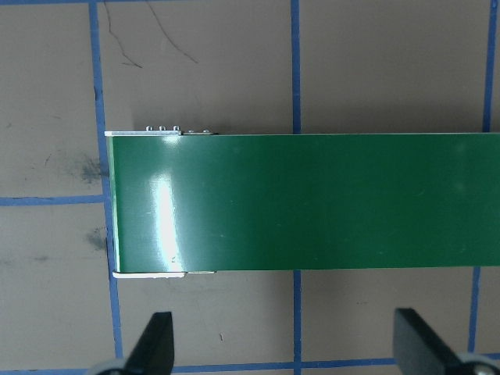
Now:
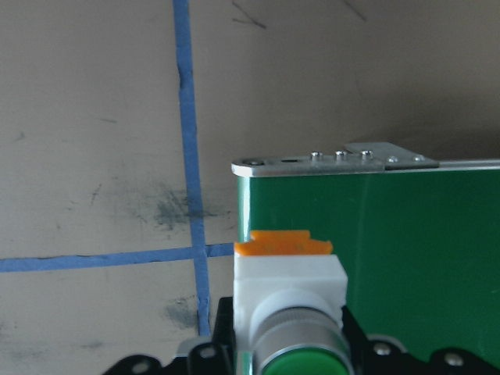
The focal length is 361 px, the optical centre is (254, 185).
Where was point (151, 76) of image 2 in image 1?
[80, 93]
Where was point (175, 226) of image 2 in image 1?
[92, 181]
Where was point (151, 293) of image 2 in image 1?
[78, 224]
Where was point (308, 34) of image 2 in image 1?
[166, 71]
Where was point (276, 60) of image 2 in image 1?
[148, 84]
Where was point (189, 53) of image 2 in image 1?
[100, 81]
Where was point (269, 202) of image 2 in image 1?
[120, 150]
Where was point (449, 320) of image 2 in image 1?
[230, 226]
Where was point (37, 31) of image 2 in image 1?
[21, 70]
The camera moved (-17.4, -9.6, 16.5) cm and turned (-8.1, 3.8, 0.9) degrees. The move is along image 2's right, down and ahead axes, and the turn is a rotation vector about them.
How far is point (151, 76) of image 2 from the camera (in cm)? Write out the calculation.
Same point in image 1: (80, 93)
Lens distortion: small
Without the rotation = (80, 93) rotated by (8.1, -3.8, -0.9) degrees = (38, 35)
Shift in x = 38 - 151 = -113 px
Pixels from centre = 38 - 254 = -216 px
Depth = (focal length × move right - pixels from centre × move ahead) / shift = (361 × (-17.4) - (-216) × 16.5) / (-113) = (-6281.4 - (-3564)) / (-113) = -2717.4 / (-113) = 24.0 cm
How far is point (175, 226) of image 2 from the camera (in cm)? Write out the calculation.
Same point in image 1: (92, 181)
Lens distortion: small
Without the rotation = (92, 181) rotated by (8.1, -3.8, -0.9) degrees = (60, 131)
Shift in x = 60 - 175 = -115 px
Pixels from centre = 60 - 254 = -194 px
Depth = (focal length × move right - pixels from centre × move ahead) / shift = (361 × (-17.4) - (-194) × 16.5) / (-115) = (-6281.4 - (-3201)) / (-115) = -3080.4 / (-115) = 26.8 cm
